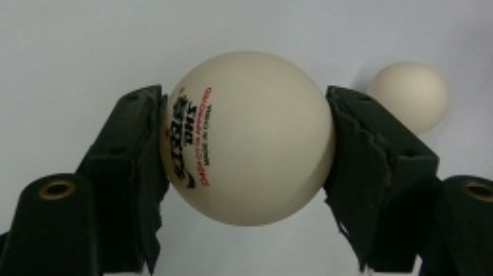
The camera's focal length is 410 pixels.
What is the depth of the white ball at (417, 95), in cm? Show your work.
Physical span ≈ 3.6 cm
Opposite edges: (387, 69), (441, 117)
Span in pixels = √((441 − 387)² + (117 − 69)²) = 72 px
Distance from the camera = focal length × physical span ÷ span in pixels = 410 × 3.6 ÷ 72 = 20.5 cm
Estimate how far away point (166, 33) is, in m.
0.266
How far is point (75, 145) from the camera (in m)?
0.231
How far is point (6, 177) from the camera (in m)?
0.222
